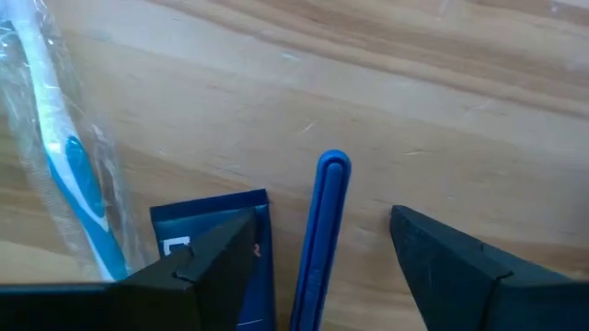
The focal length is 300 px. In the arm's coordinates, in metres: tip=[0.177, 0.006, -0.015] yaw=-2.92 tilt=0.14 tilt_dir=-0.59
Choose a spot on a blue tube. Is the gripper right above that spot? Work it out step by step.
Blue tube: pixel (324, 230)
Where the gripper would land: (329, 216)
Error right in the picture: about -0.001 m
Error up in the picture: about 0.000 m
Picture right, in the arm's axes = (cos(yaw), sin(yaw)) = (cos(-2.92), sin(-2.92)) = (-0.976, -0.220)
Picture up, in the arm's axes = (-sin(yaw), cos(yaw)) = (0.220, -0.976)
Move = error right * picture right + error up * picture up = -0.001 * (-0.976, -0.220) + 0.000 * (0.220, -0.976) = (0.001, 0.000) m
New position = tip + move = (0.177, 0.006) + (0.001, 0.000) = (0.178, 0.006) m
Length of the move = sqrt(0.001^2 + 0.000^2) = 0.001 m
Lined up (within 0.02 m)? 0.001 < 0.02, so yes
